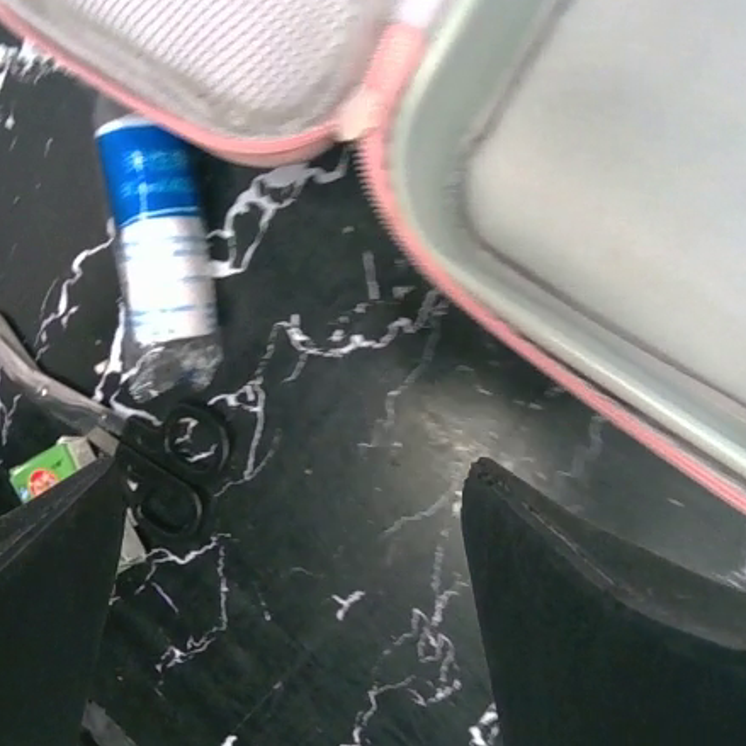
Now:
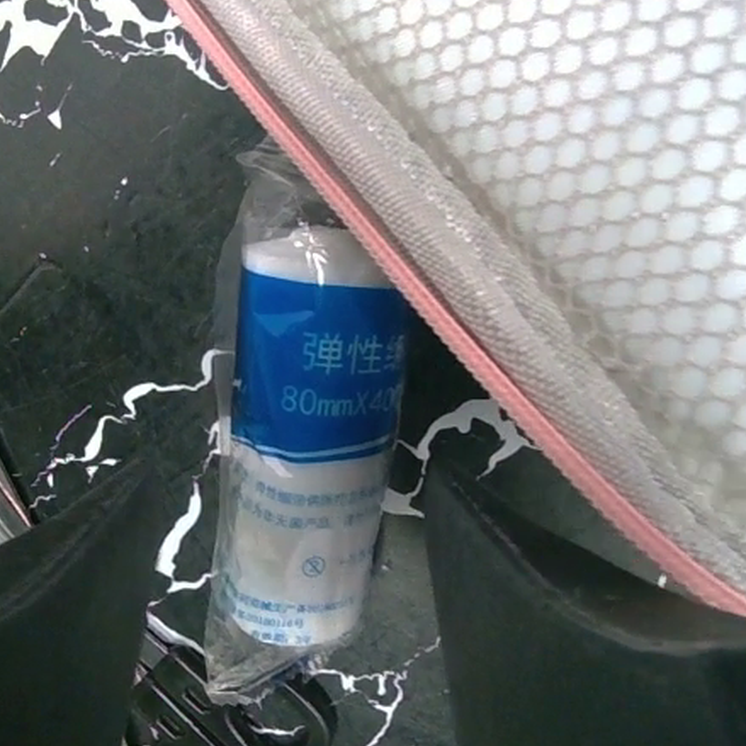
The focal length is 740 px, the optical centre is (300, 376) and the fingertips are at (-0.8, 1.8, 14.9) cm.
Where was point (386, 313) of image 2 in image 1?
[163, 139]
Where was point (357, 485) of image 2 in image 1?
[179, 232]
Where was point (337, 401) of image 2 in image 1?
[150, 184]
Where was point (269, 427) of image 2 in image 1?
[123, 209]
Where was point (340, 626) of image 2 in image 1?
[192, 323]
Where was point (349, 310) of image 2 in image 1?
[144, 139]
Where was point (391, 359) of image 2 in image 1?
[176, 161]
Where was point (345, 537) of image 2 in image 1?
[180, 264]
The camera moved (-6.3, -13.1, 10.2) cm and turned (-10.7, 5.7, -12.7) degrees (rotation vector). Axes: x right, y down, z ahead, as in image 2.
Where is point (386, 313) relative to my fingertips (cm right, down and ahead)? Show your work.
Match in image 1: (163, 139)
Lens distortion: small
Corrected for the turn = (163, 139) rotated by (10.7, -5.7, 12.7) degrees = (149, -68)
Parallax in y = -68 − 313 = -381 px
Pixels from centre = -68 − 376 = -444 px
Depth = (focal length × move down − pixels from centre × move ahead) ÷ parallax = (740 × (-13.1) − (-444) × 10.2) ÷ (-381) = (-9694 − (-4528.8)) ÷ (-381) = -5165.2 ÷ (-381) = 13.6 cm
Right of the camera = (x − centre x) × depth ÷ focal length = (386 − 300) × 13.6 ÷ 740 = 1.6 cm
Down from the camera = (y − centre y) × depth ÷ focal length = (313 − 376) × 13.6 ÷ 740 = -1.2 cm
From the fingertips = (right, down, depth) − fingertips = (1.6, -1.2, 13.6) − (-0.8, 1.8, 14.9) = (2.4, -3.0, -1.3) cm
Would the fingertips close on that exact spot? no
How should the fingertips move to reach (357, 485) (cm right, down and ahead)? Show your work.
Match in image 1: (179, 232)
Lens distortion: small
Corrected for the turn = (179, 232) rotated by (10.7, -5.7, 12.7) degrees = (146, 44)
Parallax in y = 44 − 485 = -441 px
Pixels from centre = 44 − 376 = -332 px
Depth = (focal length × move down − pixels from centre × move ahead) ÷ parallax = (740 × (-13.1) − (-332) × 10.2) ÷ (-441) = (-9694 − (-3386.4)) ÷ (-441) = -6307.6 ÷ (-441) = 14.3 cm
Right of the camera = (x − centre x) × depth ÷ focal length = (357 − 300) × 14.3 ÷ 740 = 1.1 cm
Down from the camera = (y − centre y) × depth ÷ focal length = (485 − 376) × 14.3 ÷ 740 = 2.1 cm
From the fingertips = (right, down, depth) − fingertips = (1.1, 2.1, 14.3) − (-0.8, 1.8, 14.9) = (1.9, 0.3, -0.6) cm
Would the fingertips close on that exact spot? yes
